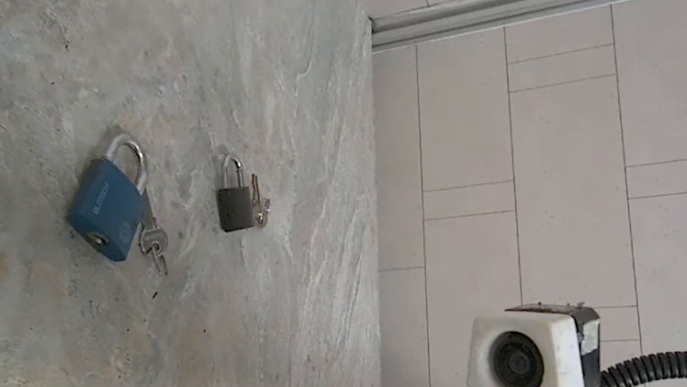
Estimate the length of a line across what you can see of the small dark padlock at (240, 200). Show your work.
True span ≈ 5.5 cm
Edges: (232, 154), (246, 228)
Apparent span = √((246 - 232)² + (228 - 154)²) = 75 px
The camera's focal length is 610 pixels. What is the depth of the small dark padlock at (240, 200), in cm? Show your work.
Depth = focal length · true span / apparent span = 610 · 5.5 / 75 = 44.7 cm
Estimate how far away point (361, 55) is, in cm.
77.1
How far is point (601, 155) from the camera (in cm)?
76.5
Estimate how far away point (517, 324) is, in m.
0.209
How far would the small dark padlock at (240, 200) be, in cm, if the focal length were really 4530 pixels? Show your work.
Depth = focal length · true span / apparent span = 4530 · 5.5 / 75 = 332.2 cm
